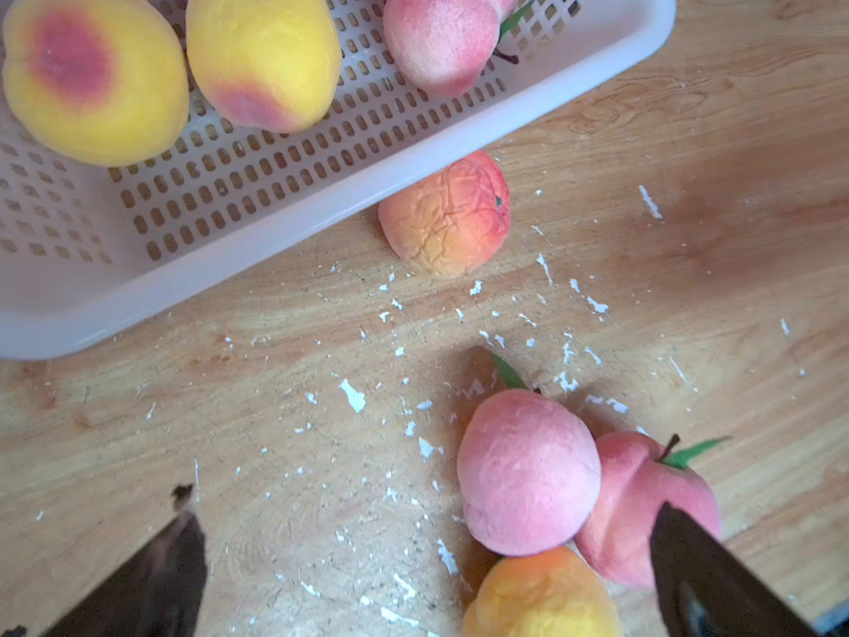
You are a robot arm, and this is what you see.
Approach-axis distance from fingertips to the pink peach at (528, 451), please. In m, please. Around 0.094 m to go.
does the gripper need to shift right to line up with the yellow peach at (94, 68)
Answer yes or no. no
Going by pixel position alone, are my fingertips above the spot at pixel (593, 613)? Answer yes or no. Yes.
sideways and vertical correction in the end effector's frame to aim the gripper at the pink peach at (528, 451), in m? It's 0.055 m right and 0.076 m down.
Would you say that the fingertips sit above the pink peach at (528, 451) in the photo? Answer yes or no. No.
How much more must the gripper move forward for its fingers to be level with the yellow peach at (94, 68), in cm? About 15.0 cm.
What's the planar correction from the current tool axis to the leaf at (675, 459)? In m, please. The gripper should go 0.150 m right and 0.112 m down.
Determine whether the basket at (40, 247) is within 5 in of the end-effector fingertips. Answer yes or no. no
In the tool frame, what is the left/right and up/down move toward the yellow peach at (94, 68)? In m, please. It's 0.137 m left and 0.077 m up.
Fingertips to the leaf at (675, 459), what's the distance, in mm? Close to 224 mm.
